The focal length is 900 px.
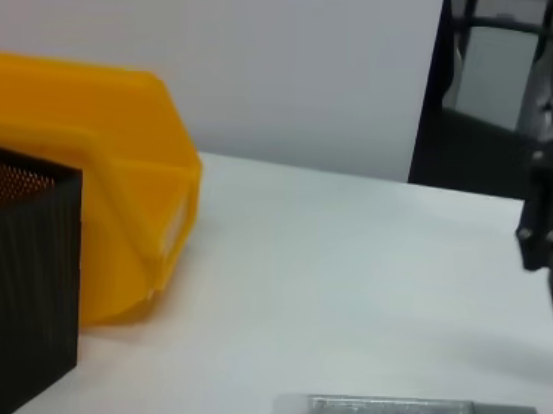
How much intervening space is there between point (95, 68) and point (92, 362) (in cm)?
20.2

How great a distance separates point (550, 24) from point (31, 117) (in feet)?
7.06

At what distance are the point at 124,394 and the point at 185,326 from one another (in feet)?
0.26

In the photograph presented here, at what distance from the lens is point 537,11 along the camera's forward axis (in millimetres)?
2515

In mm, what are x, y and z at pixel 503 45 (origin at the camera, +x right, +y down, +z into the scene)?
(609, -435, 2517)

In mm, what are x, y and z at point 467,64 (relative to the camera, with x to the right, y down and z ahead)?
(523, -391, 2550)

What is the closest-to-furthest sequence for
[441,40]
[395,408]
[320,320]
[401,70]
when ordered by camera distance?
[395,408] → [320,320] → [401,70] → [441,40]

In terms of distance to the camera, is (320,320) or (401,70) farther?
(401,70)

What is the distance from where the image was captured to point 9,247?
0.39 m

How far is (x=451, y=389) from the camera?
0.48 m

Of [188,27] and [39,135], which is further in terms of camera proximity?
[188,27]

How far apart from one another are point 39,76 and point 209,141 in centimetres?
29.6

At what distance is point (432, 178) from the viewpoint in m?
1.76

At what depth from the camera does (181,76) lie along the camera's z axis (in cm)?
83.5

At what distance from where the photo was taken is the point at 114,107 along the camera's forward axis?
57.8 centimetres

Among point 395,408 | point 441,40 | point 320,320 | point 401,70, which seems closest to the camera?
point 395,408

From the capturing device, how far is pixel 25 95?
58.0cm

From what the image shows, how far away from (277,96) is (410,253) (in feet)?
0.81

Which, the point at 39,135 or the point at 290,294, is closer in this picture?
the point at 39,135

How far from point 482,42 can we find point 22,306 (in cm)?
227.7

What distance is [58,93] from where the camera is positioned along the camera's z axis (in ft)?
1.89

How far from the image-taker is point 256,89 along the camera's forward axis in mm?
833

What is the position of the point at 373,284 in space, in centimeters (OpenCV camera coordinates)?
(6.4, 5.1, 59.7)
